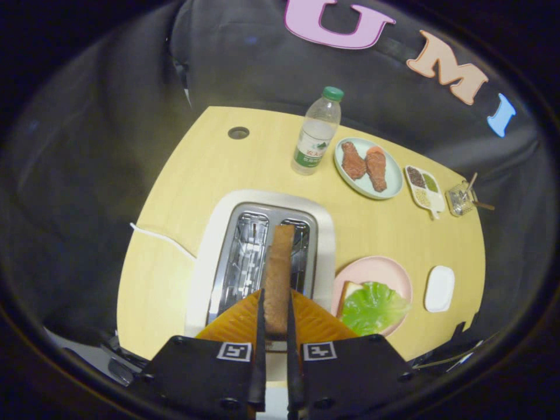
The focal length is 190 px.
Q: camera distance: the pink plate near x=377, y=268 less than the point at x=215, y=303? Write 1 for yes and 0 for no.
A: 0
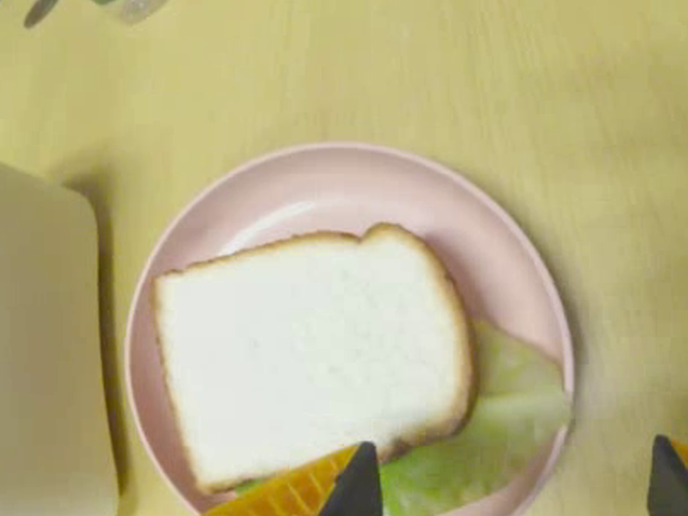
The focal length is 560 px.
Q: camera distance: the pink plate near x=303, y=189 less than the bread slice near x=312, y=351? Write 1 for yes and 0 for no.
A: 0
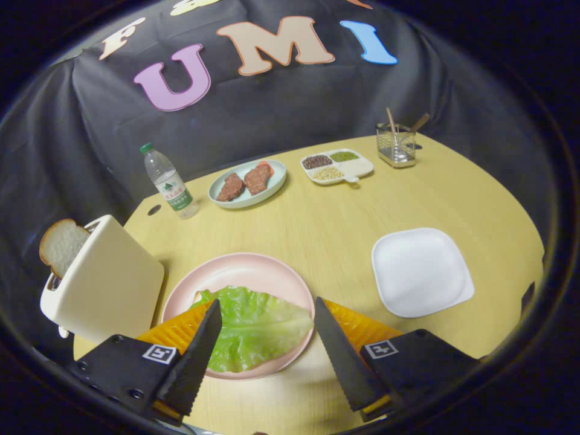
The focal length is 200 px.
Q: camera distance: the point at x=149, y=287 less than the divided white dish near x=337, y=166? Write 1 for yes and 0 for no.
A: 1
